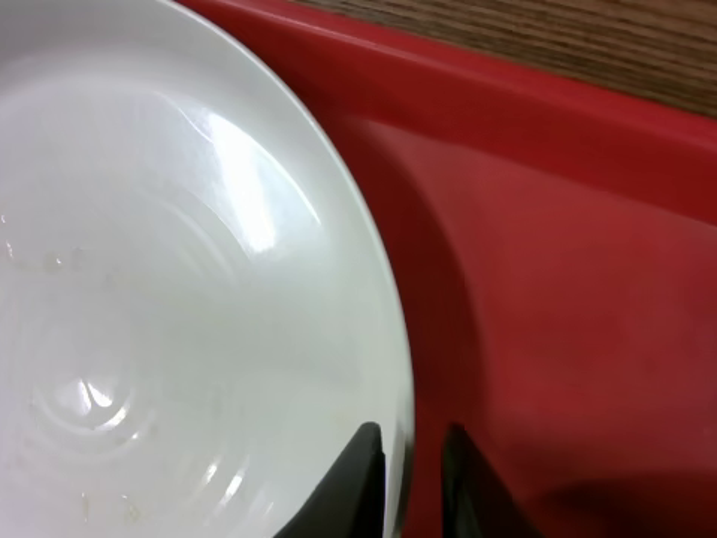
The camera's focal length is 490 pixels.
To move the white plate at x=172, y=328 farther from the middle of the picture, which way would it have to go, left or right?
Answer: Left
Which half of the frame is the worse place to drop a tool that must not touch the part of the white plate at x=172, y=328, left or right?
Answer: Left
